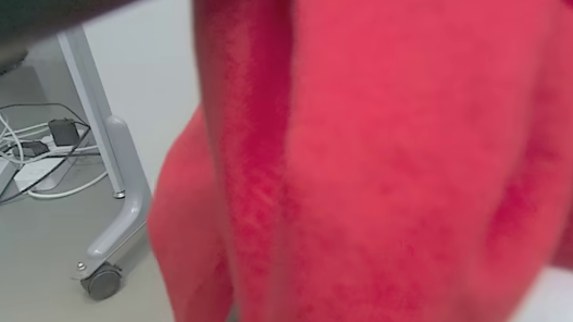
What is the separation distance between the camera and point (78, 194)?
1.17 m

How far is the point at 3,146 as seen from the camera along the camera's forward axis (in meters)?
1.37

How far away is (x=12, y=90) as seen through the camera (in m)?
1.78

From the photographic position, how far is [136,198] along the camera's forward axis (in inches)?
36.75

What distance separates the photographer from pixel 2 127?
4.992 feet

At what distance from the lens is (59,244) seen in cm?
101.4

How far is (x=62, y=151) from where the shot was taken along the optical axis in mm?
1302

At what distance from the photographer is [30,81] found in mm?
1846

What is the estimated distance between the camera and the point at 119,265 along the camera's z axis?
0.88 meters
